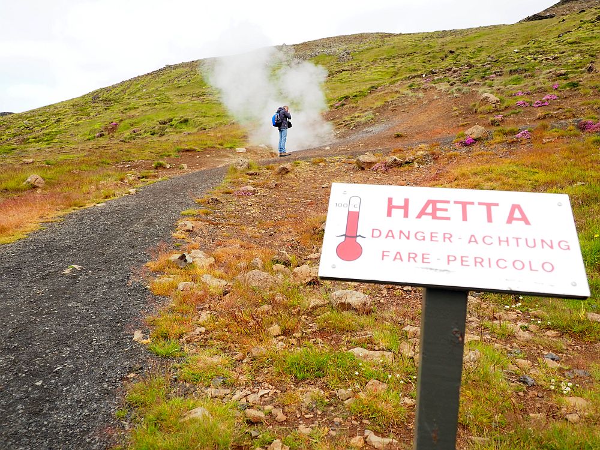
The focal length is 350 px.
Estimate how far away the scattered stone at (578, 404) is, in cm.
305.9
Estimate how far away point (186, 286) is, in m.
5.586
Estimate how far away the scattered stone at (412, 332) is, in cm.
417.2
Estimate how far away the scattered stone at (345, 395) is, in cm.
331.1
